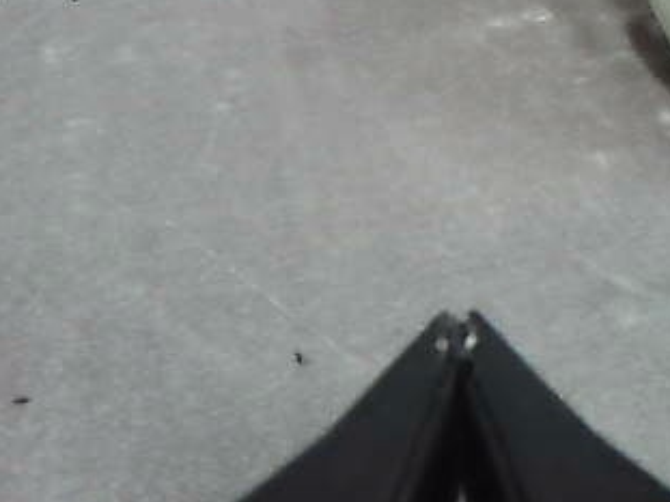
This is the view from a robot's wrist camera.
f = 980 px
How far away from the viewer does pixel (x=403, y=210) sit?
roughly 32.6 centimetres
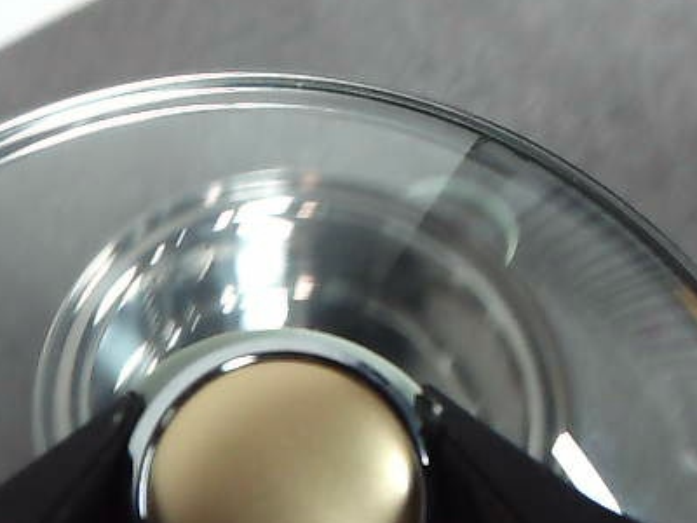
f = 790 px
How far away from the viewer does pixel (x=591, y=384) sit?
roughly 20.5 centimetres
